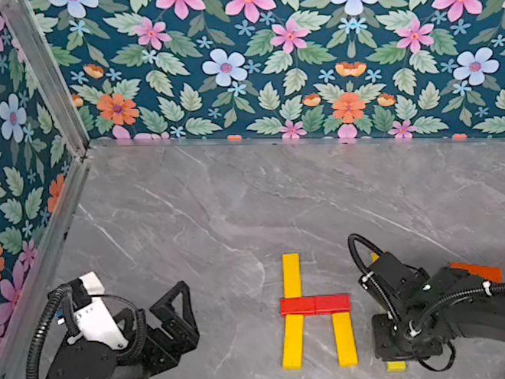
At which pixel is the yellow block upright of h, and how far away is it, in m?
(291, 264), 1.021 m
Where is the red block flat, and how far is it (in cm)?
(289, 306), 98.2 cm
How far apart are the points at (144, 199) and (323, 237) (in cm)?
37.6
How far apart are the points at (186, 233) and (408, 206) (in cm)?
44.1
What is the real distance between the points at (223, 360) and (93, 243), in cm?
36.1
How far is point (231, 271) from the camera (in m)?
1.031
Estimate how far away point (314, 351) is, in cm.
92.7
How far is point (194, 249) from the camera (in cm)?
106.0
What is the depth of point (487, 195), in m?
1.137
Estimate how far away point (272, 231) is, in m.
1.081
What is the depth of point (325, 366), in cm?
90.9
